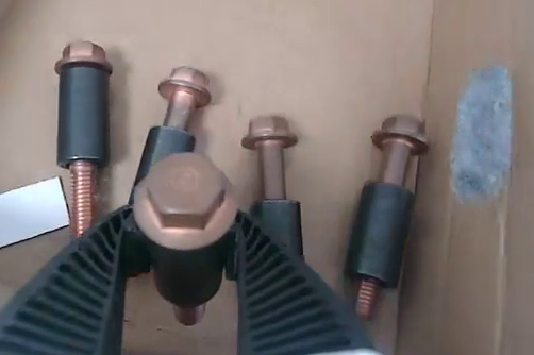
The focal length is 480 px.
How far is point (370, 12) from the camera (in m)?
0.21
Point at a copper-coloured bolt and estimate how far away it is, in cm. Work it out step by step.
Position in the image: (184, 88)
Opposite edges: (165, 115), (201, 72)
Size in the image = √((201 - 165)² + (115 - 72)²) = 56 px
Actual size ≈ 2.1 cm
Depth = focal length × actual size / size in the image = 480 × 2.1 / 56 = 18.0 cm
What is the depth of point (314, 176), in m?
0.19
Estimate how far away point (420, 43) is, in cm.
21.4
